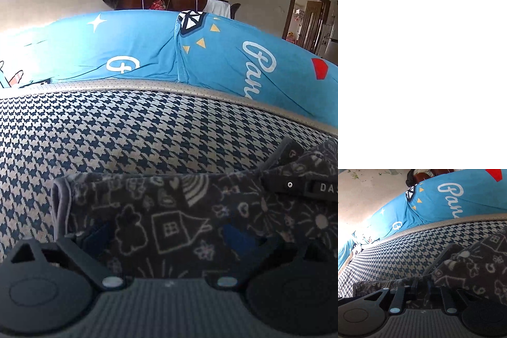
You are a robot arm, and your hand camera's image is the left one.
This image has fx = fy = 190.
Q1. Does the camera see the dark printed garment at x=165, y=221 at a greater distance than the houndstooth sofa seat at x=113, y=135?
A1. nope

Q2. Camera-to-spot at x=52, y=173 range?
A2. about 21.8 centimetres

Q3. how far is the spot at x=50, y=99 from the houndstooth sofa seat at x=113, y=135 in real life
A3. about 21.3 centimetres

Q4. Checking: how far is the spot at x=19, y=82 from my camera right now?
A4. about 38.1 centimetres

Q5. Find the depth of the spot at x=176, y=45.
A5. about 33.5 centimetres

